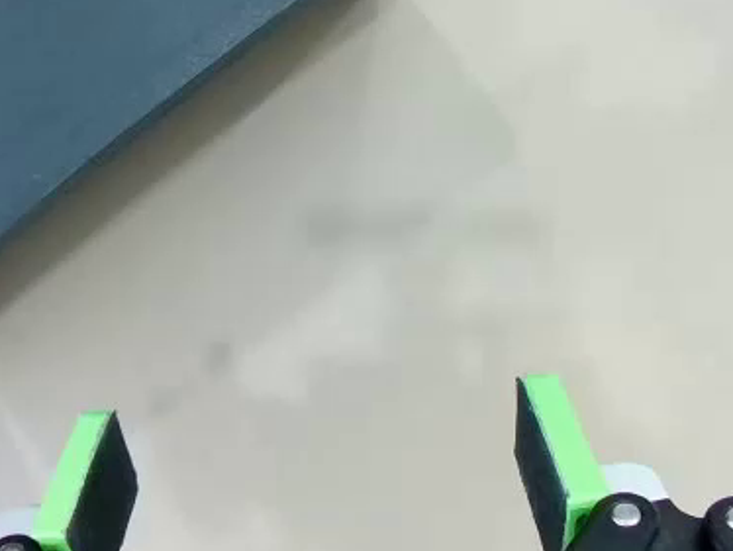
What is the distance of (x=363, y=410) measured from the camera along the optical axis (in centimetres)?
24.6

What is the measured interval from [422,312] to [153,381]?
10.1 centimetres

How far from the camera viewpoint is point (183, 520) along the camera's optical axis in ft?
0.83

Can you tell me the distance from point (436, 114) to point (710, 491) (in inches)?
6.74

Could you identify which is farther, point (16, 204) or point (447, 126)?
point (447, 126)

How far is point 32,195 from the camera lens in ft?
0.63

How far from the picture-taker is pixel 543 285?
241mm

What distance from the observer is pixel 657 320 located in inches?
9.33

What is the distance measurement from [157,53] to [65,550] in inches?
5.41

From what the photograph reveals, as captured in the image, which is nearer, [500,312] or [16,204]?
[16,204]

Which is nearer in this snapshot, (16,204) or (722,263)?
(16,204)

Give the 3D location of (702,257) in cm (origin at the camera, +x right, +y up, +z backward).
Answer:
(12.0, 0.4, -23.5)

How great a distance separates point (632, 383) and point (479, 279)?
0.07m

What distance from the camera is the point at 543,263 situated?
0.24 metres

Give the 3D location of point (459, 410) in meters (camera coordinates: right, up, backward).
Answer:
(0.032, -0.047, -0.243)

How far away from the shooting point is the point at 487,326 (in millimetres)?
242

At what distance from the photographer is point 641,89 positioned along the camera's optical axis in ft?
0.78

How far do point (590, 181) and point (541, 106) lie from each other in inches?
1.23

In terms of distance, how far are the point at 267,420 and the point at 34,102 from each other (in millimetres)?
134

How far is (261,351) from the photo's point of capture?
0.817 feet

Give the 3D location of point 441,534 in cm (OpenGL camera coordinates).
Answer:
(2.8, -9.3, -24.3)
